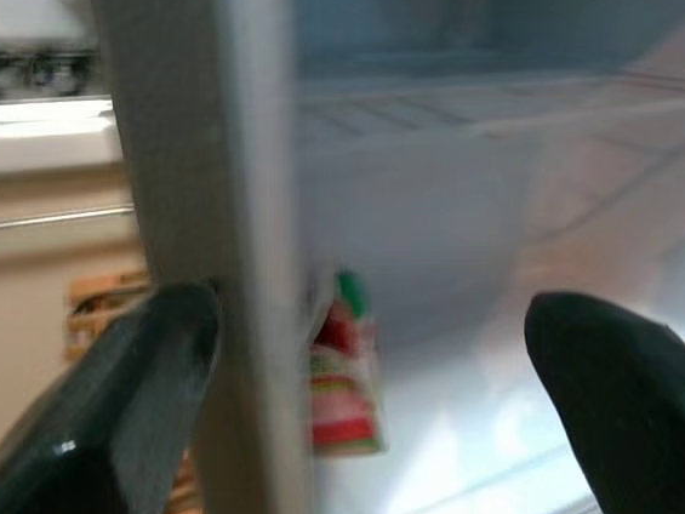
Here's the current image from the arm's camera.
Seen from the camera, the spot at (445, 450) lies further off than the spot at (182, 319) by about 8.9 inches.
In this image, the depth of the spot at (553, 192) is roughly 18.3 inches.
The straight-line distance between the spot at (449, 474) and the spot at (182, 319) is 10.2 inches.
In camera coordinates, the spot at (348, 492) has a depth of 11.1 inches.
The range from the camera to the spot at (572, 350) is 3.3 inches.
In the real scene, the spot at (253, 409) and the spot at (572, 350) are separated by 2.9 inches, point to point.
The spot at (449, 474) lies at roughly 11.5 inches from the camera.
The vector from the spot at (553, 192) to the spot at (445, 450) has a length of 10.9 inches.
